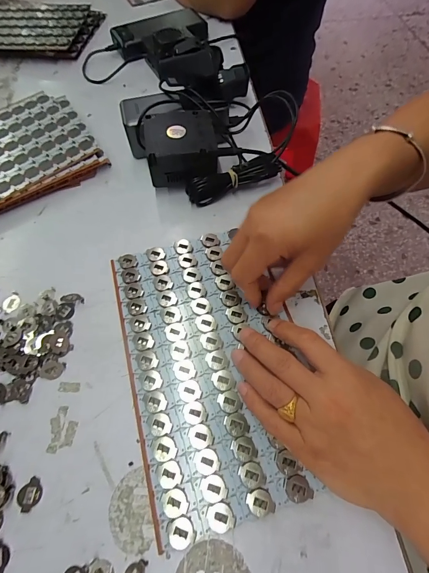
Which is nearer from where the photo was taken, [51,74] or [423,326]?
[423,326]

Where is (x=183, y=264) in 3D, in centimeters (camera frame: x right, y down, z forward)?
(-3.2, -2.2, 31.6)

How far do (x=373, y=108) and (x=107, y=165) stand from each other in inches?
70.14

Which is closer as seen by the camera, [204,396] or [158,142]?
[204,396]

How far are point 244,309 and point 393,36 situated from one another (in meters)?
2.430

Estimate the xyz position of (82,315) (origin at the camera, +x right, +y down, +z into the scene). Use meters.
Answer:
(-0.129, 0.028, 0.299)

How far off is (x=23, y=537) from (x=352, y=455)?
242mm

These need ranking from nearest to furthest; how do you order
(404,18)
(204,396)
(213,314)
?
(204,396)
(213,314)
(404,18)

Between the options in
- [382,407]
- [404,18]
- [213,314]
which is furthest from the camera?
[404,18]

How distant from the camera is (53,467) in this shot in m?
0.241

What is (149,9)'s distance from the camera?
589 millimetres

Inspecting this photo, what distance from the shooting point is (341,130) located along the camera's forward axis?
1.546 m

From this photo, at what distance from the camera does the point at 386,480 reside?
0.196 metres

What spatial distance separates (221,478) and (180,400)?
0.065 metres

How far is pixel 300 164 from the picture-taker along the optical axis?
95.1cm

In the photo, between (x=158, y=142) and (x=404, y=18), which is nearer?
(x=158, y=142)

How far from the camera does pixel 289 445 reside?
22.1cm

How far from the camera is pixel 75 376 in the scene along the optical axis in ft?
0.896

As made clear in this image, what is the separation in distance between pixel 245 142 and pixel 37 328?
35.4 centimetres

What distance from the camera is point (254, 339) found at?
26.1 centimetres

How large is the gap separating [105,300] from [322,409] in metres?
0.219

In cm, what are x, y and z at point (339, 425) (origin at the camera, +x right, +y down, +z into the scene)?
(8.5, 9.4, 20.6)

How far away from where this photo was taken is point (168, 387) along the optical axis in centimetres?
26.4
